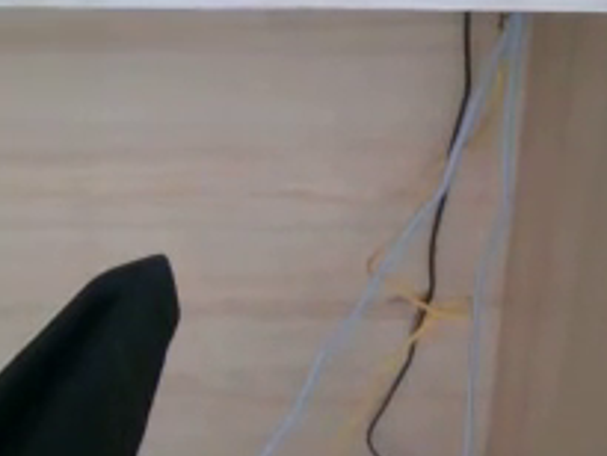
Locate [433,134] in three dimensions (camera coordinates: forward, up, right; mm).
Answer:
(864, 80, 111)

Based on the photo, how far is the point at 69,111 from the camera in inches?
34.44

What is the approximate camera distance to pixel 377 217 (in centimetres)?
92.9

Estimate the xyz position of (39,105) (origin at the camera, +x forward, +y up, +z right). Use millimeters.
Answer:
(872, 98, -218)

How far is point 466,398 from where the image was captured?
1.09m

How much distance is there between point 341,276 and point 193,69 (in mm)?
260

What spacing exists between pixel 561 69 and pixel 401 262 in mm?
338

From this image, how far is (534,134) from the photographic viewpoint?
771mm

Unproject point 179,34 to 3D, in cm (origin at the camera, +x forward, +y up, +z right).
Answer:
(81.9, 15.0, -9.8)

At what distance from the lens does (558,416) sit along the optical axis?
2.308 feet

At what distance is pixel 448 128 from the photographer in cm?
85.8

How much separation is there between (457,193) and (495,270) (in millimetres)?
109

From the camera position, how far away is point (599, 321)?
1.895ft

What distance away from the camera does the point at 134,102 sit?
86.3 centimetres

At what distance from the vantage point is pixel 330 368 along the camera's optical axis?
3.515 feet
